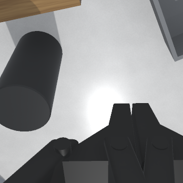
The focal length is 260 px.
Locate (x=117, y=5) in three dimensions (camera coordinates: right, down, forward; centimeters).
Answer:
(1.7, -5.7, 17.3)

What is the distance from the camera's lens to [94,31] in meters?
0.18

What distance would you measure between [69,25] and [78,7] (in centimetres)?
1.4

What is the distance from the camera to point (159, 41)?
0.618ft

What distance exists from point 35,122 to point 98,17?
8.3cm

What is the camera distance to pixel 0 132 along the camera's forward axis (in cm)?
24.3

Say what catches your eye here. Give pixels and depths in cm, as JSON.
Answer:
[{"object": "cylinder", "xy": [28, 83], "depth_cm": 13.4}]

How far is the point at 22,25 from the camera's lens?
0.18 m

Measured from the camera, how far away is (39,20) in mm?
180

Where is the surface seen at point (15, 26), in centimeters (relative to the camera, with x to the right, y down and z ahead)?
(-5.3, -4.4, 18.3)

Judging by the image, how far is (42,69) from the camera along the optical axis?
149 millimetres

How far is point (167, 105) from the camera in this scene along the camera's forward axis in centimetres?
22.4

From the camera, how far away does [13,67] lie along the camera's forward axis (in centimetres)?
14.6
